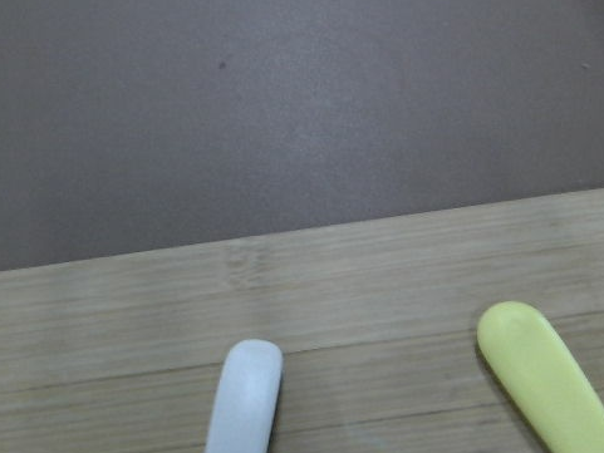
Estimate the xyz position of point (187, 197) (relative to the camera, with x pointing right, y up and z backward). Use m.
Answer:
(-0.045, 0.011, -0.224)

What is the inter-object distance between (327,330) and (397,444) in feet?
0.127

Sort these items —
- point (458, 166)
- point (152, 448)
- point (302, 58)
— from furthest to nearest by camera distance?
point (302, 58) → point (458, 166) → point (152, 448)

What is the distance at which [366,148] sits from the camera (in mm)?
232

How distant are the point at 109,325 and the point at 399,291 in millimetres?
95

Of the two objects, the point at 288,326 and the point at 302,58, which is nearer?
the point at 288,326

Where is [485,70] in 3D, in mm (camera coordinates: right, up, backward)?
(77, 66, -247)

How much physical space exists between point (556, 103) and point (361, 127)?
0.263 ft

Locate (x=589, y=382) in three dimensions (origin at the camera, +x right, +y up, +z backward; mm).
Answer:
(85, -46, -179)

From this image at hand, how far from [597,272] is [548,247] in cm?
1.6

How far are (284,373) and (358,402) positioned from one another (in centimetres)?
2.4

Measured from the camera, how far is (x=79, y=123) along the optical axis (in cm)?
23.8

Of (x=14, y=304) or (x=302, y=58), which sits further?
(x=302, y=58)

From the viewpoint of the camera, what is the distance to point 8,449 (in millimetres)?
172

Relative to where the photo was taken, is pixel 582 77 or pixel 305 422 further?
pixel 582 77

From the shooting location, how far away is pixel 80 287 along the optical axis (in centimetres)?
19.2

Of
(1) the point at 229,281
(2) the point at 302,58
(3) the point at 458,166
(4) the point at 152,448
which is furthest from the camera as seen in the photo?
(2) the point at 302,58

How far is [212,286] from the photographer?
192 mm

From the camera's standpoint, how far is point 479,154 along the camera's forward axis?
23.1 centimetres

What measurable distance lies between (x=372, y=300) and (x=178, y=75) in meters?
0.130

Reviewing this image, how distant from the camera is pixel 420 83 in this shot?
0.245m

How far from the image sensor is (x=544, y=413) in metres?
0.168

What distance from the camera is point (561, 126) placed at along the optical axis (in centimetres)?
23.6
